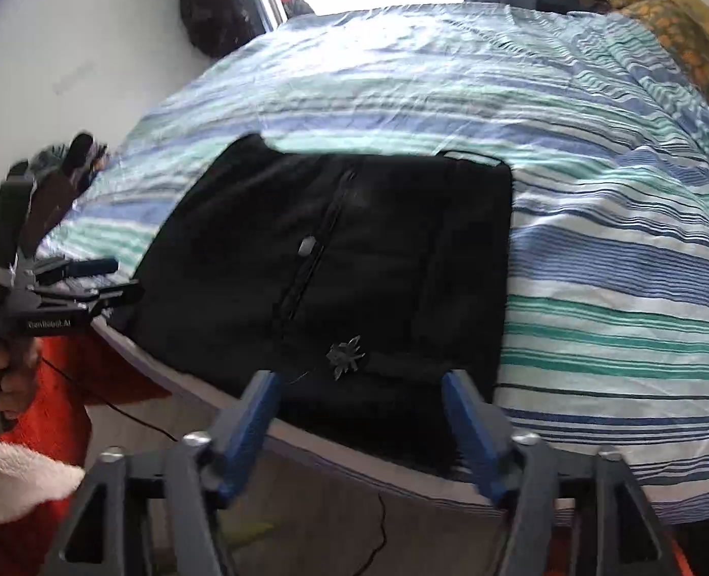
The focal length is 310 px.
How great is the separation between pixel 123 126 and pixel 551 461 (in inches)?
99.23

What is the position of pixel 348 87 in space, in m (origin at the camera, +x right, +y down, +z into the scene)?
(-0.012, -0.349, 0.465)

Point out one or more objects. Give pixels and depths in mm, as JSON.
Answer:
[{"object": "bed cover", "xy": [608, 249], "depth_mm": 178}, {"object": "pants", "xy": [333, 261], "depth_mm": 219}]

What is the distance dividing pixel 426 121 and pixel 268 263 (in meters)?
0.276

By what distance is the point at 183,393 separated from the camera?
0.687 feet

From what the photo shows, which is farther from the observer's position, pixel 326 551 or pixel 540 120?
pixel 326 551

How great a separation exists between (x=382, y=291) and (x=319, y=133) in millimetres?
297

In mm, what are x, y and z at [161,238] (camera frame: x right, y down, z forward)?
(-208, -55, 289)

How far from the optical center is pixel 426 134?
0.335 m

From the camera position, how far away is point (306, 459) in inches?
6.70

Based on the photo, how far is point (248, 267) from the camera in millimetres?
237

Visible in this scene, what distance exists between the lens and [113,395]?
39.9 centimetres

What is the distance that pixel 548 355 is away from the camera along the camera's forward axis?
15.5 centimetres

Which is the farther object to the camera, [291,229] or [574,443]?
[291,229]

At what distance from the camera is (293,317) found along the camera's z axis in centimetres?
20.4

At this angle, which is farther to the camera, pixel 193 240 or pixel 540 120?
pixel 540 120

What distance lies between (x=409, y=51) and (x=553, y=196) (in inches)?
23.38

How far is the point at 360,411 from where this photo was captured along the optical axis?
0.158m
